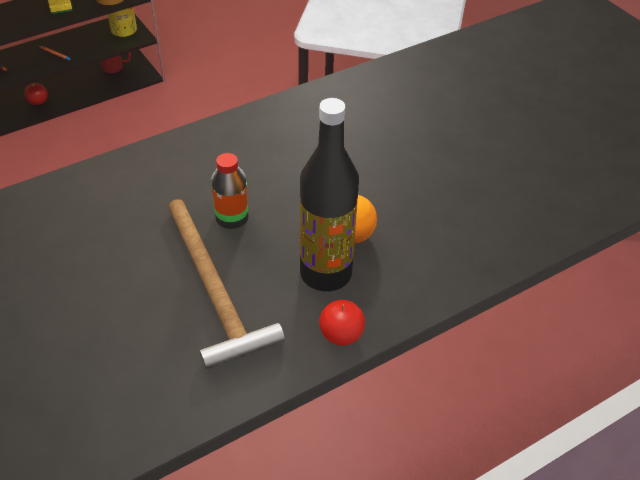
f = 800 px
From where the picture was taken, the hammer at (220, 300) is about 109 centimetres away.
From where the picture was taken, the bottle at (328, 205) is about 101 centimetres away.
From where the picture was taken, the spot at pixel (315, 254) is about 109 centimetres away.
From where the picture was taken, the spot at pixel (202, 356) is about 103 centimetres away.
